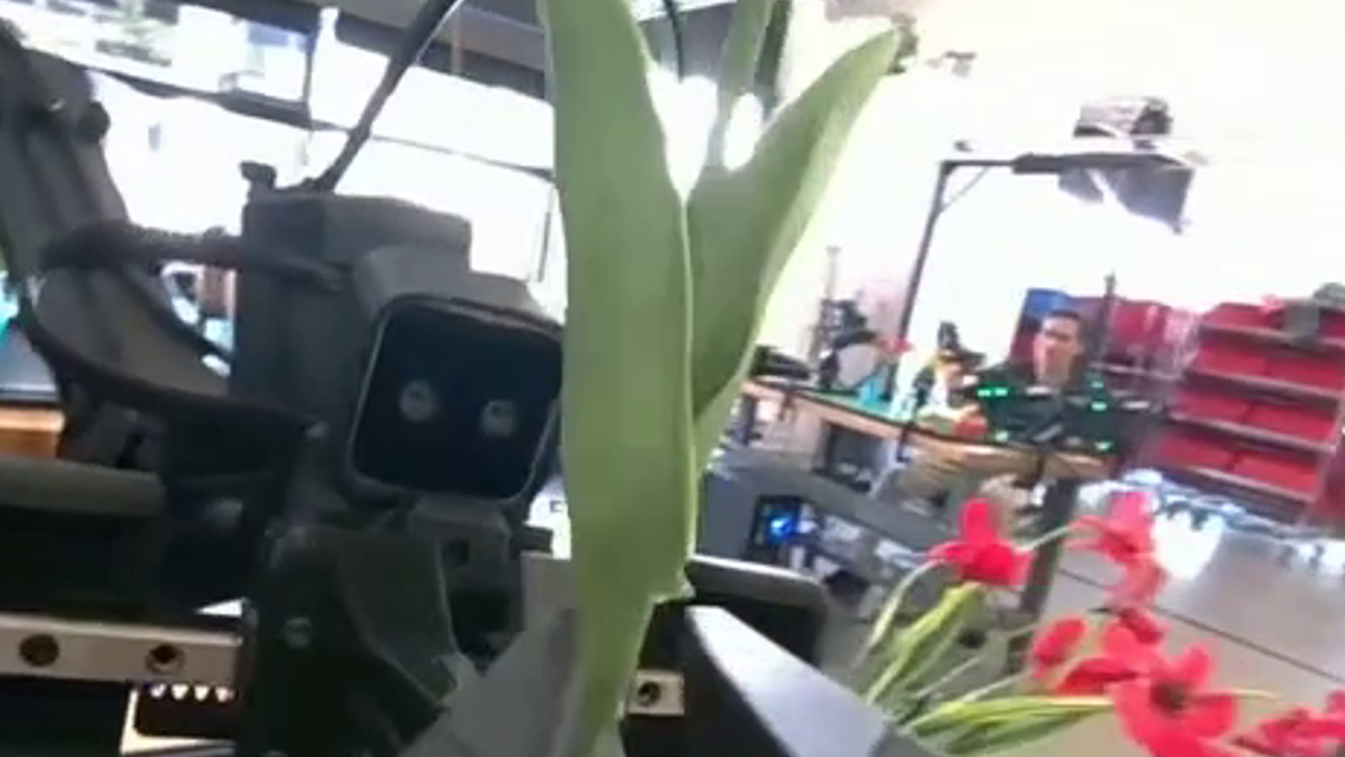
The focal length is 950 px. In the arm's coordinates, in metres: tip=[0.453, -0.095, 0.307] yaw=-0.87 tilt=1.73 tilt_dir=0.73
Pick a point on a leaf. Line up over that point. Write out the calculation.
Leaf: at (630, 476)
Going straight down, the gripper lands at: (652, 654)
Offset right in the picture ≈ -0.006 m
Offset up in the picture ≈ -0.001 m
Picture right, in the arm's axes = (cos(yaw), sin(yaw)) = (cos(-0.87), sin(-0.87)) = (0.645, -0.764)
Picture up, in the arm's axes = (-sin(yaw), cos(yaw)) = (0.764, 0.645)
Move = offset right × picture right + offset up × picture up = -0.006 × (0.645, -0.764) + (-0.001) × (0.764, 0.645) = (-0.005, 0.004) m
New position = tip + move = (0.453, -0.095) + (-0.005, 0.004) = (0.448, -0.091) m
Distance to move = √((-0.005)² + 0.004²) = 0.006 m
Lined up before moving (within 0.02 m)? 0.006 < 0.02, so yes
